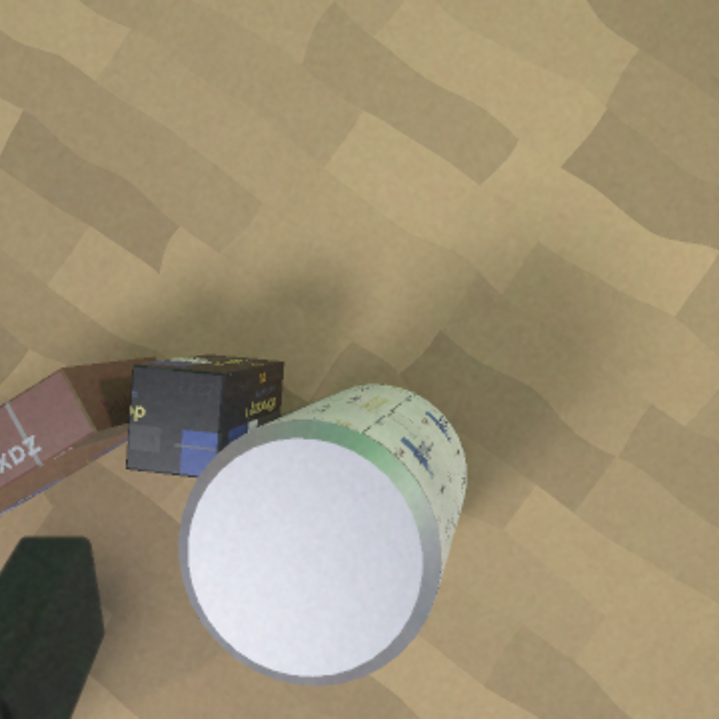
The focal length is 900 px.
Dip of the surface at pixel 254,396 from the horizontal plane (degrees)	90
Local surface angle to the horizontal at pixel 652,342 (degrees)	0
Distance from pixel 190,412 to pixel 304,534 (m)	0.07
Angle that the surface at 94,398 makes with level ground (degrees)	90
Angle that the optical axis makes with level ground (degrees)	80
